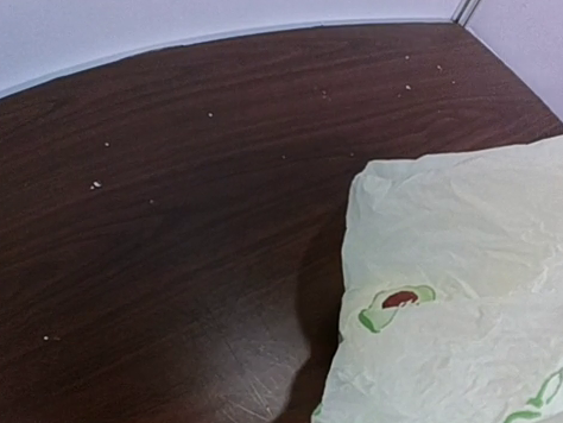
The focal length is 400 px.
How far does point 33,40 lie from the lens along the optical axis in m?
0.369

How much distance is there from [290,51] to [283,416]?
0.435 meters

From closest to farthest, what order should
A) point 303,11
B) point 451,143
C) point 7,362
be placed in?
point 7,362 → point 451,143 → point 303,11

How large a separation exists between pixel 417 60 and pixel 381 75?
0.335 feet

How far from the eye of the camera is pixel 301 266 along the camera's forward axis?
1.078ft

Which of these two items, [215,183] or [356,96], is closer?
[215,183]

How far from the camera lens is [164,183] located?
34.8 cm

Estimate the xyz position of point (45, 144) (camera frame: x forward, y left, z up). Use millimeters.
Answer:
(347, 233, 69)

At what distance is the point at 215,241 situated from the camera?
0.326 m

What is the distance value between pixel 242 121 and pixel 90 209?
0.178 metres

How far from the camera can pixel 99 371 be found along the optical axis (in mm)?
248

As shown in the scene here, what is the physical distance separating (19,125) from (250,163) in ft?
0.820

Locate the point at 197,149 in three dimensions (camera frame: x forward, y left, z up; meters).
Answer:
(0.378, 0.081, 0.060)

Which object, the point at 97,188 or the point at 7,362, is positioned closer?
the point at 7,362

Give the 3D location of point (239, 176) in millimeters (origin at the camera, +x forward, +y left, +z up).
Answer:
(369, 39, 32)

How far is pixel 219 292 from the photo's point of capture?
0.302 meters

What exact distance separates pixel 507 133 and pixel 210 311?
0.490 meters

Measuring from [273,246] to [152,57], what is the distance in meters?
0.287

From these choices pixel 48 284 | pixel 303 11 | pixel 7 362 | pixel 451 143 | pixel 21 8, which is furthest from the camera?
pixel 303 11

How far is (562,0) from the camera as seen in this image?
1.834ft

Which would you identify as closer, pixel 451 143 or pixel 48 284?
pixel 48 284

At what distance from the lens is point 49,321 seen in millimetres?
259

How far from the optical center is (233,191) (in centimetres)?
35.8
